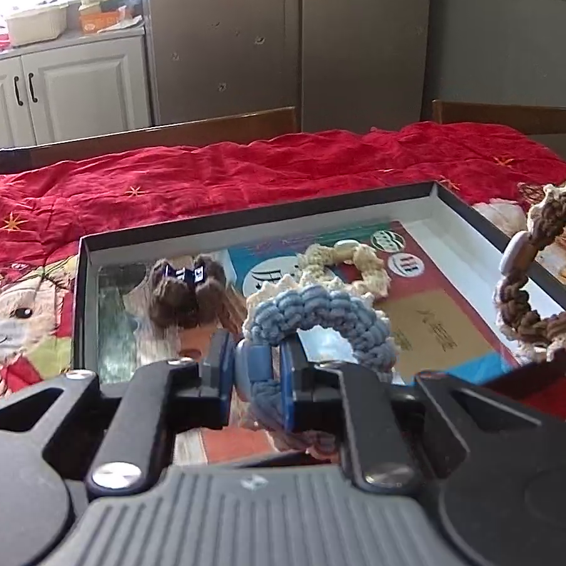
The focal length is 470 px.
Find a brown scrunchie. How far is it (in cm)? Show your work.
Position in the image: (178, 301)
Opposite edges: (151, 291), (224, 291)
Span in pixels = 224 - 151 = 73 px
Real span: about 4.8 cm
Depth = focal length * real span / span in pixels = 470 * 4.8 / 73 = 30.9 cm
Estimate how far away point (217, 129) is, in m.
0.675
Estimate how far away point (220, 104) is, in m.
1.379
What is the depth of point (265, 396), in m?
0.135
